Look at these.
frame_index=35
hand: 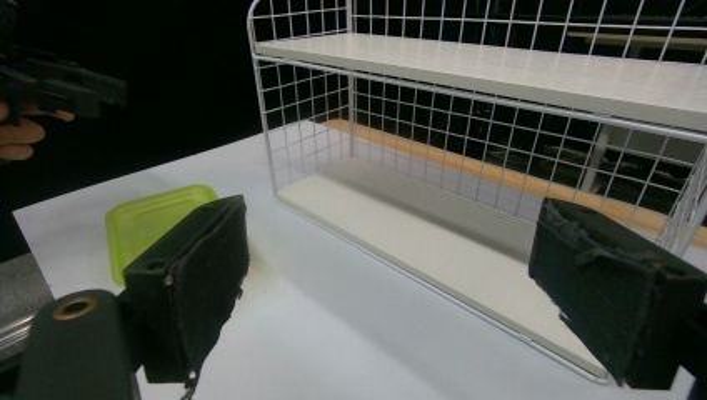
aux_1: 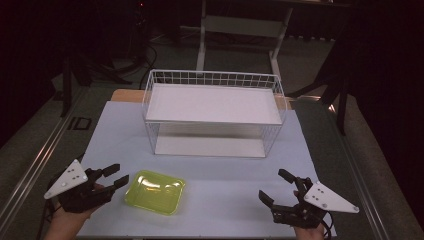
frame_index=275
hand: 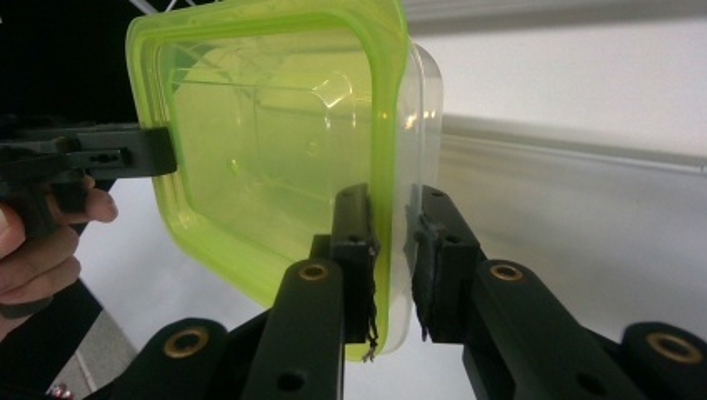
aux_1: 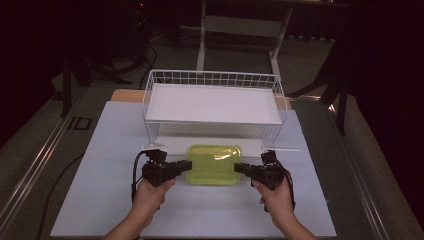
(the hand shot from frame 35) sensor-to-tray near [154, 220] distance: 41 centimeters
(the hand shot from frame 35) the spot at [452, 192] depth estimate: 48 centimeters
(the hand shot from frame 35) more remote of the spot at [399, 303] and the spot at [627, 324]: the spot at [399, 303]
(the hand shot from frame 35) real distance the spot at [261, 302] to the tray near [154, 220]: 17 centimeters
